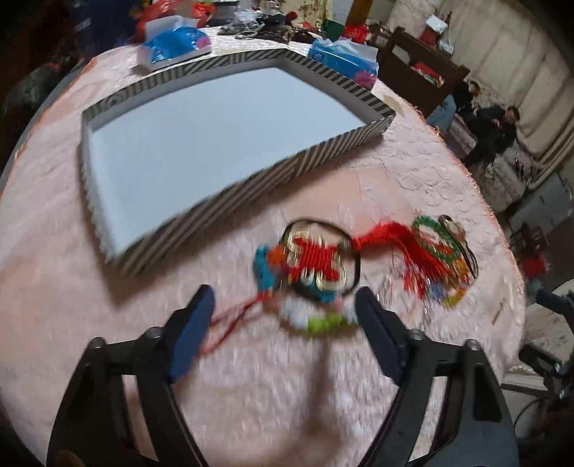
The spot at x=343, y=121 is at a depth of 249 millimeters.
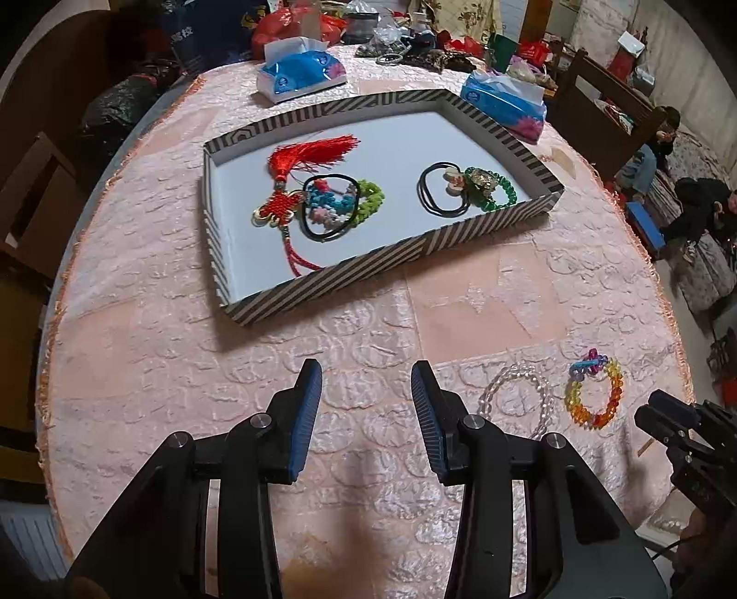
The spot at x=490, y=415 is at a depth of 171 millimeters.
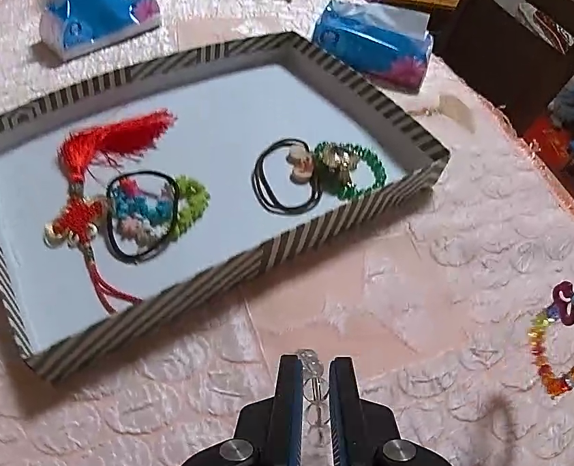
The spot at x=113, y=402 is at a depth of 202 millimeters.
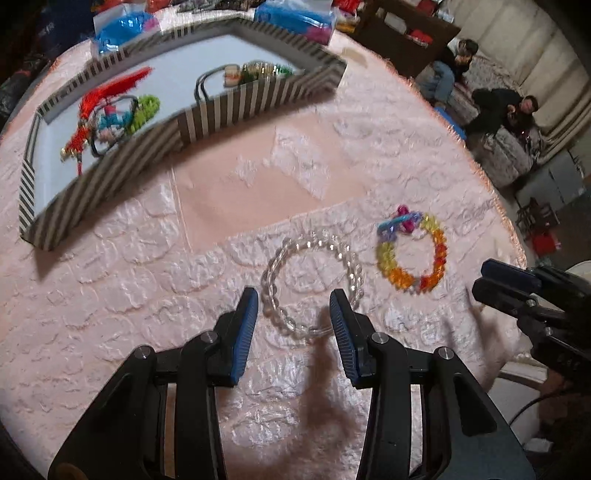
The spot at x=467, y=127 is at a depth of 1494 millimeters.
